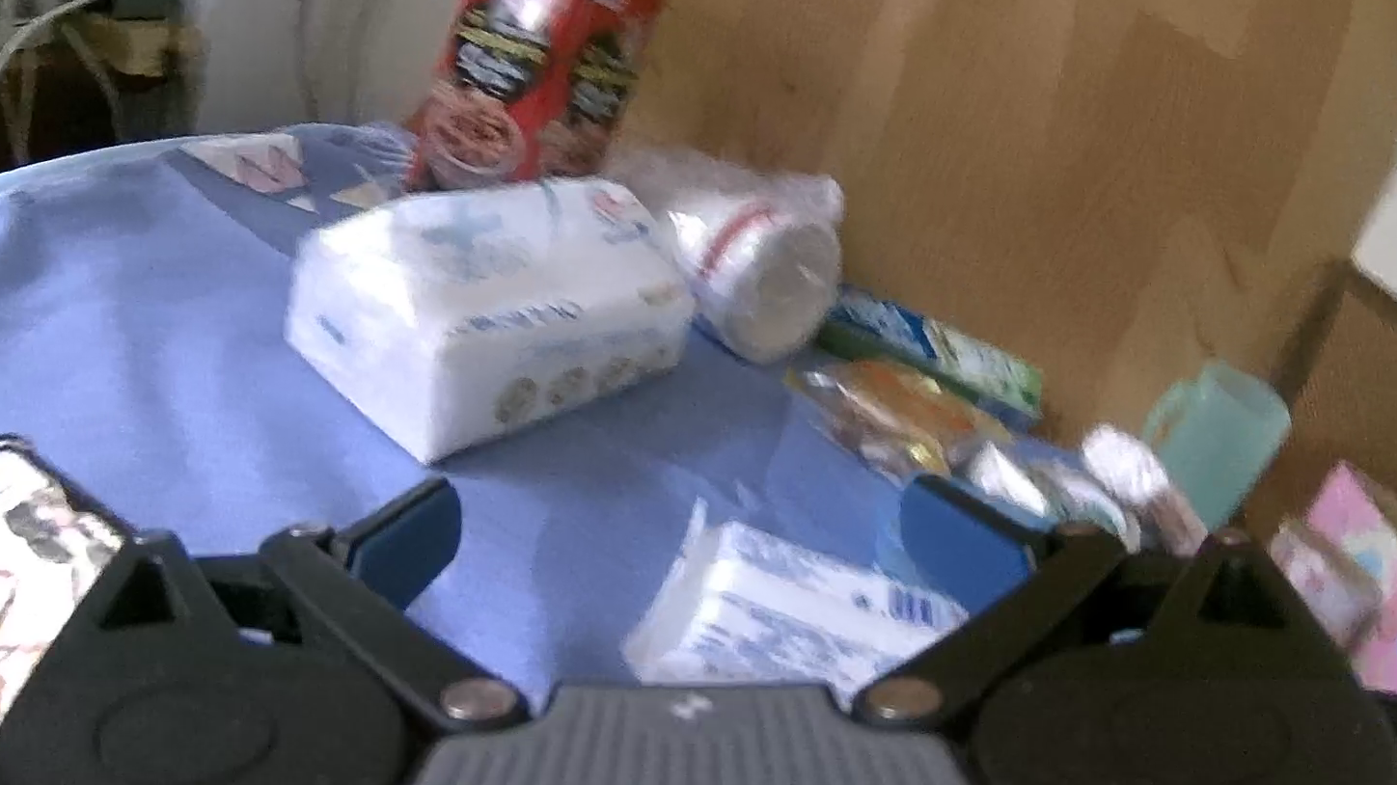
- nearer of the red carton and the blue cloth: blue cloth
- sensor-to-large tissue pack distance (centimetres): 21.7
- width (the large tissue pack) (centimetres): 8.3
- true distance the red carton at x=541, y=60 to the blue cloth at x=142, y=311 (centimetres): 22.4
